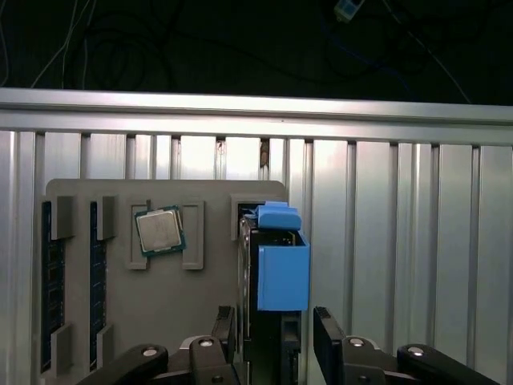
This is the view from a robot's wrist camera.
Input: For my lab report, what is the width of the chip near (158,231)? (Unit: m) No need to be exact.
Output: I'd put it at 0.04 m.
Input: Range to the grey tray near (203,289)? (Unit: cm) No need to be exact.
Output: That's 28 cm.
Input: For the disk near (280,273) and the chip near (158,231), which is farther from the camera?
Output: The chip is farther.
